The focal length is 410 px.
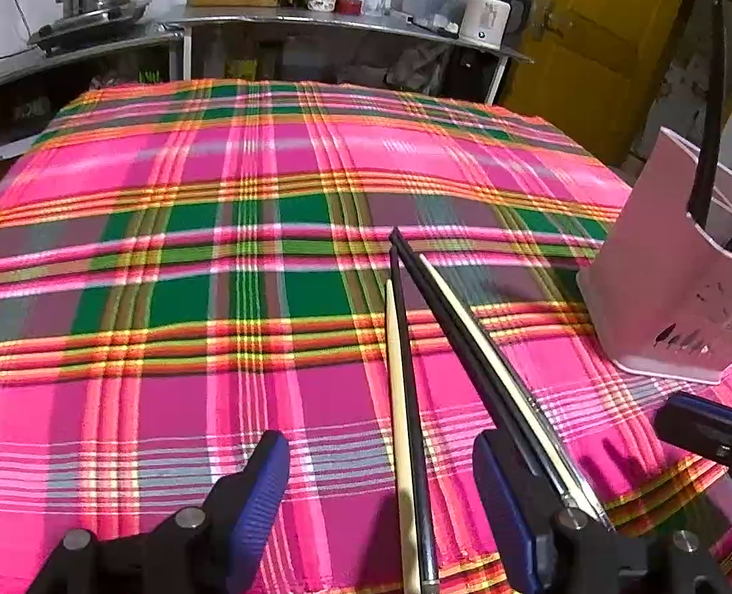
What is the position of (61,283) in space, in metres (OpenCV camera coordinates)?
(-0.186, -0.013, 0.198)

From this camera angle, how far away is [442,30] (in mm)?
1125

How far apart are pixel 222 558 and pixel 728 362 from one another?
35.6cm

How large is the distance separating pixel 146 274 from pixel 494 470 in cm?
21.2

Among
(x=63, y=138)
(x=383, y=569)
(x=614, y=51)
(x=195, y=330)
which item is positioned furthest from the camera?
(x=614, y=51)

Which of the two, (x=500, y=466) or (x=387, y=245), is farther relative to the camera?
(x=387, y=245)

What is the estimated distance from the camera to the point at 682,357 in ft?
0.734

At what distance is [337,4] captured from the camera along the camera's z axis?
3.845 ft

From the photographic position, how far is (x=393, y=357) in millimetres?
203

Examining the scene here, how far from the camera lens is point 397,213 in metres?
0.292

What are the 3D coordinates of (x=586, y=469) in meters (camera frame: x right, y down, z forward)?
(0.113, 0.086, 0.173)

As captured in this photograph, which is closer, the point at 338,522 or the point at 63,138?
the point at 338,522

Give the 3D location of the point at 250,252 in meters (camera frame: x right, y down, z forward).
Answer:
(-0.070, -0.028, 0.241)

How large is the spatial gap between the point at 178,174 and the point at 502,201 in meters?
0.275

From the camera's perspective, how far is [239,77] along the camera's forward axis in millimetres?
1254

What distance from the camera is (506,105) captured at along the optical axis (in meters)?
1.399

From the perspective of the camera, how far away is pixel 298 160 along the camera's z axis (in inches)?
12.60

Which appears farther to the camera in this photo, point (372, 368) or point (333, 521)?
point (372, 368)

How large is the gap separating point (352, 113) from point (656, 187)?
1.084 ft

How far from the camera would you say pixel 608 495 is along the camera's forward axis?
0.163m

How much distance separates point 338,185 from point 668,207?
0.231 metres

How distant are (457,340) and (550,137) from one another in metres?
0.486

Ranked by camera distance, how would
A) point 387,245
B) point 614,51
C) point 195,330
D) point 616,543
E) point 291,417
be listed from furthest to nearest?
point 614,51 → point 387,245 → point 195,330 → point 291,417 → point 616,543
